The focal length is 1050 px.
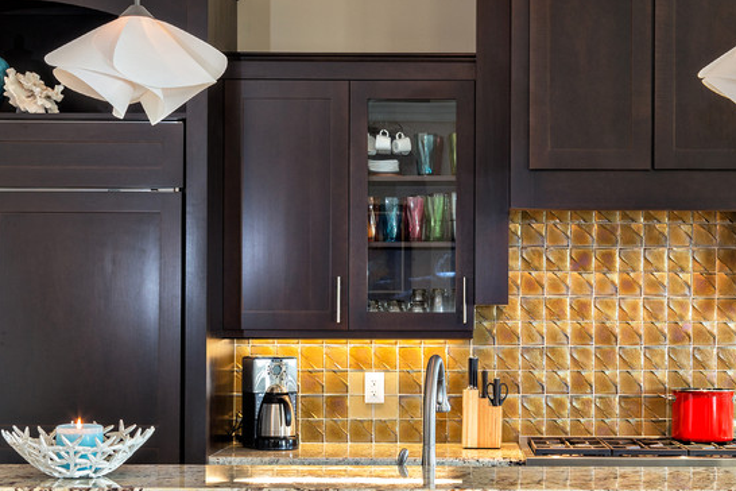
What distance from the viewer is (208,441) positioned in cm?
372

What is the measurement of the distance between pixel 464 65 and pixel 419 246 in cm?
69

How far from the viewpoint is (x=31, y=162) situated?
150 inches

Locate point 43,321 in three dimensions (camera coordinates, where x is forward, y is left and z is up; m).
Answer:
(3.76, 1.12, -0.27)

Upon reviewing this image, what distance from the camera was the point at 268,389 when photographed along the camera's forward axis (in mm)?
4034

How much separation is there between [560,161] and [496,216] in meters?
0.33

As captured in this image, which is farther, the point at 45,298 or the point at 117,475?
the point at 45,298

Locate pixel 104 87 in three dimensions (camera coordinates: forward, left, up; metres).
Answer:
(2.48, 0.59, 0.36)

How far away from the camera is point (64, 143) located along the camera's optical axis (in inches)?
149

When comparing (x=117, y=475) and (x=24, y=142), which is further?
(x=24, y=142)

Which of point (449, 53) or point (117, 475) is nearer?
point (117, 475)

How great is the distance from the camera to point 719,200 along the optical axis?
3641mm

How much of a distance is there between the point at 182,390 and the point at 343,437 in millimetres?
773

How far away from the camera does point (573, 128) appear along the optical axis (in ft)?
12.1

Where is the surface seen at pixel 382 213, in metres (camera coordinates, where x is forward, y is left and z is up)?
(3.93, -0.05, 0.12)

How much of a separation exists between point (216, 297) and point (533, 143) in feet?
4.15

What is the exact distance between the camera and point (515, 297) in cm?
419

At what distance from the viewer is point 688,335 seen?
4117 millimetres

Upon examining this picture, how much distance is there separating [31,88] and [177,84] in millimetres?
1660

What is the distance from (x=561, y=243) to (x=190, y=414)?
1.58 m

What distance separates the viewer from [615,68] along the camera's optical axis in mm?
3662
